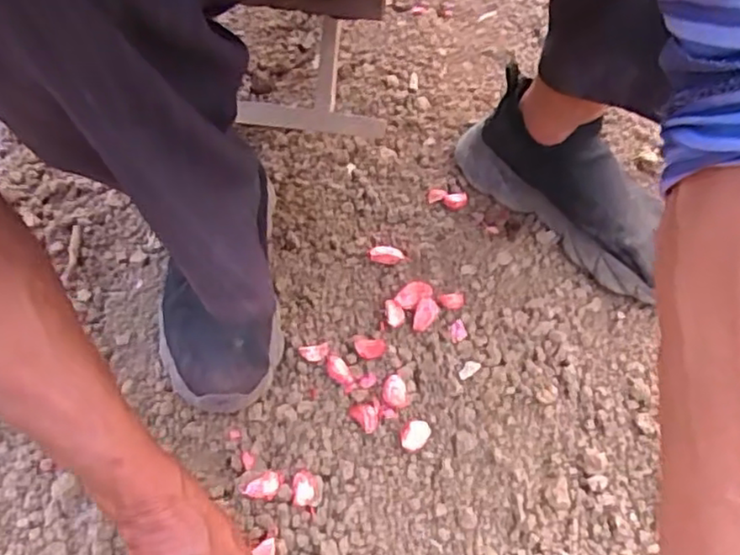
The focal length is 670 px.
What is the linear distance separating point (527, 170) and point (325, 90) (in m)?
0.26

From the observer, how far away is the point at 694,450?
0.20m

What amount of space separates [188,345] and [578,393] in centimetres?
34.3

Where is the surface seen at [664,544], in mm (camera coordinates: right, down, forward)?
(96, 87, 217)

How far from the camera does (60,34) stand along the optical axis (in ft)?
0.78

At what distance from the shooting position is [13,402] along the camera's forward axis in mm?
373

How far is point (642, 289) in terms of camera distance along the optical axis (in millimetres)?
617

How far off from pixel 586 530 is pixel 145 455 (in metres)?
0.34

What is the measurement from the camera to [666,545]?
215mm

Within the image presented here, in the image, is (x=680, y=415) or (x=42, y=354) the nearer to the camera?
(x=680, y=415)

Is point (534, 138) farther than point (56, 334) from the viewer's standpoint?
Yes

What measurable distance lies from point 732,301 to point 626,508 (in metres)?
0.40

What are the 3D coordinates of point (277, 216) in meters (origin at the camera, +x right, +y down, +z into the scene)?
(-0.097, -0.064, 0.699)

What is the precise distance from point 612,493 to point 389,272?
0.920 ft

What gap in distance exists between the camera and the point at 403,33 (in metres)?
0.87

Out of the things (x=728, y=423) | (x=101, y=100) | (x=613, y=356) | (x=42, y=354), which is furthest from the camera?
(x=613, y=356)

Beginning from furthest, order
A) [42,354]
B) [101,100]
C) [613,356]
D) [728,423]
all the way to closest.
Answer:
1. [613,356]
2. [42,354]
3. [101,100]
4. [728,423]

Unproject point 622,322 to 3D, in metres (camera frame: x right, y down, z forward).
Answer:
(0.239, 0.043, 0.632)

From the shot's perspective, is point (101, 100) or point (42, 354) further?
point (42, 354)

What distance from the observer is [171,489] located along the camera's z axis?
41.0 centimetres

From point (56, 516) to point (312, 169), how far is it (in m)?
0.41

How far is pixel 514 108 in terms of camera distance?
0.65 m

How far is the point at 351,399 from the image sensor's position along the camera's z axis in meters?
0.58
